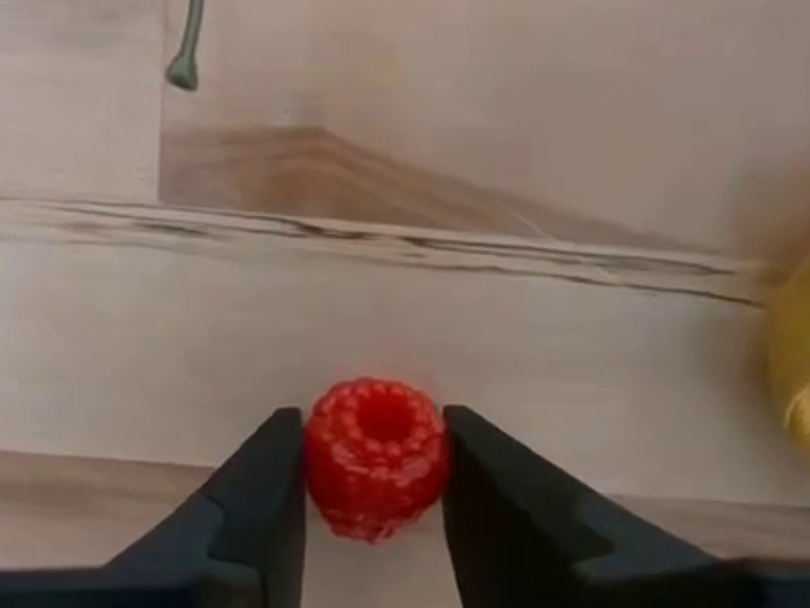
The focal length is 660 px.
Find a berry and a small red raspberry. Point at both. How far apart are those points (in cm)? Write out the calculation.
Berry: pixel (326, 461), depth ≈ 9.7 cm
Small red raspberry: pixel (372, 455), depth ≈ 9.5 cm
Offset across the image ≈ 0.7 cm
Depth offset = 9.7 − 9.5 = 0.2 cm
Straight-line distance = √(offset across the image² + depth offset²) = √(0.7² + 0.2²) = 0.7 cm
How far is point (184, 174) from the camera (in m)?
0.102
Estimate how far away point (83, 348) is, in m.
0.109
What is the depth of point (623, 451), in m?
0.116
